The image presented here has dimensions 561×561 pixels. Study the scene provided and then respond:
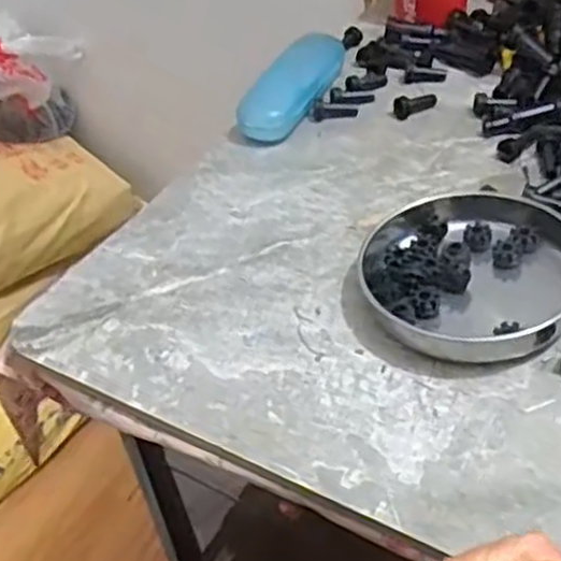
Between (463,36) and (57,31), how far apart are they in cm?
80.0

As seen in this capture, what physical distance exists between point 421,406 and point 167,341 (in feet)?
0.551

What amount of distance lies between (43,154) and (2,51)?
0.654 feet

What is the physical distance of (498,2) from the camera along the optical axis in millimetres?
848

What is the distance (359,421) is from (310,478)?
45 mm

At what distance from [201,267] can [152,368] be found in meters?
0.094

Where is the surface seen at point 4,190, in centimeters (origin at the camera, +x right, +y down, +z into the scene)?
(-42.1, -13.8, 126.1)

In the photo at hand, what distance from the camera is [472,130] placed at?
2.177ft

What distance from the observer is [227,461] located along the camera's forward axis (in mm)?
460

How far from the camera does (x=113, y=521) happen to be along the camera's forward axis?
130.3 cm

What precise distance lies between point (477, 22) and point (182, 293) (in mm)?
429

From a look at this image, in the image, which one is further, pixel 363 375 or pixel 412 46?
pixel 412 46

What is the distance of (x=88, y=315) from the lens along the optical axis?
549 mm

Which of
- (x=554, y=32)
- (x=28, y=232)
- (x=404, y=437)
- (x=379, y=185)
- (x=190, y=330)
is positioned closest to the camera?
(x=404, y=437)

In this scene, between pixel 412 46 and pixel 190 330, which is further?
pixel 412 46

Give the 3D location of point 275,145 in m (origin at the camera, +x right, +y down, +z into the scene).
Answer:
(-0.004, -0.113, 0.678)

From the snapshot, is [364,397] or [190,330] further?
[190,330]

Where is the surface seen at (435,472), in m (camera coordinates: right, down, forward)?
(0.082, 0.101, 0.429)

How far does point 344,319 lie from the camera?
51.8 cm

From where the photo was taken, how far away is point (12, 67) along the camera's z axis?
1.242 metres

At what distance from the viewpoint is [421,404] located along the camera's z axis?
462 mm

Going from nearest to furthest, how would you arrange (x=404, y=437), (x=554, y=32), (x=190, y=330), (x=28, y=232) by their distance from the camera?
(x=404, y=437) → (x=190, y=330) → (x=554, y=32) → (x=28, y=232)

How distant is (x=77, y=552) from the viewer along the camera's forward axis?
50.99 inches
